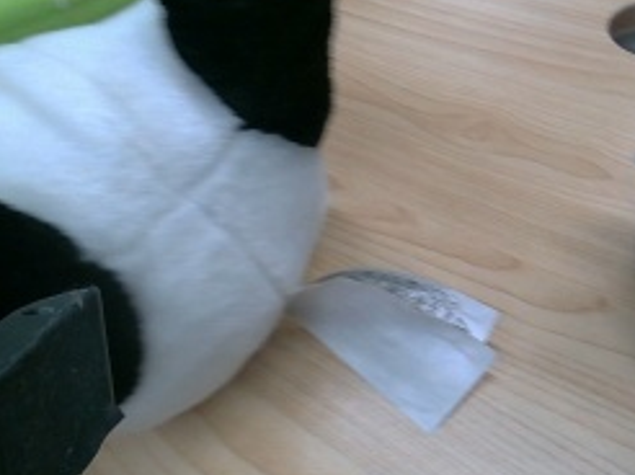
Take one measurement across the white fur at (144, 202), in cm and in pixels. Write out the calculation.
Real size ≈ 10.5 cm
Opposite edges: (8, 46), (265, 340)
Apparent size = √((265 - 8)² + (340 - 46)²) = 390 px
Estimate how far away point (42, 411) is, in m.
0.07
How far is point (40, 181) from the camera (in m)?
0.13
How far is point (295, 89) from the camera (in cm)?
15.5
